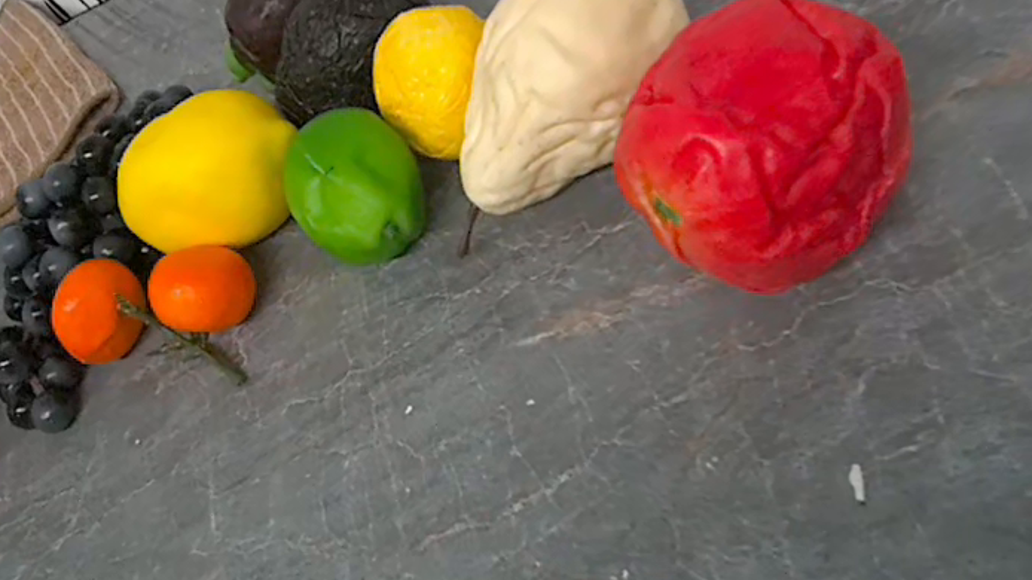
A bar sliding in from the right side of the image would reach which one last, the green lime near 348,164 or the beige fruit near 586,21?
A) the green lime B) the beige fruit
A)
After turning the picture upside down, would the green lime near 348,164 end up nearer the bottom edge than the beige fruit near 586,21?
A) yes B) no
B)
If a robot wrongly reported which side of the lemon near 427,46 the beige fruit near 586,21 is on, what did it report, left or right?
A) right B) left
B)
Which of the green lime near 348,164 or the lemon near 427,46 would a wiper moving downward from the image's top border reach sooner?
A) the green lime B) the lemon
B)
